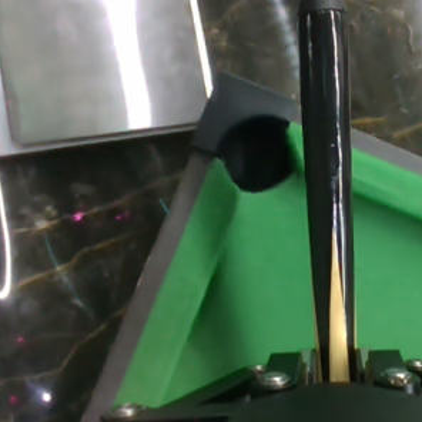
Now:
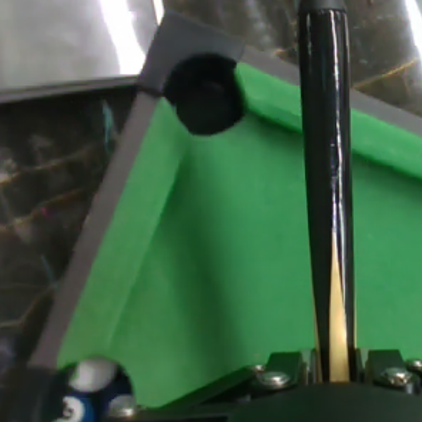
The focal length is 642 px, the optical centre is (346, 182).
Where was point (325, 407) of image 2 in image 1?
on the gripper
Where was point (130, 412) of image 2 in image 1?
on the gripper
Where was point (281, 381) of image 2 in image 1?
on the gripper
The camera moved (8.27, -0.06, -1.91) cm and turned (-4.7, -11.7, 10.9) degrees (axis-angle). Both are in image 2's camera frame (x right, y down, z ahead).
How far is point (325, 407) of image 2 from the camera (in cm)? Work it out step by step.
Same point in image 1: it moves with the camera, so can't triangulate
Estimated depth ≈ 11.3 cm
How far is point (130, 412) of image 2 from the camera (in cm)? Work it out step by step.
Same point in image 1: it moves with the camera, so can't triangulate
Estimated depth ≈ 12.1 cm
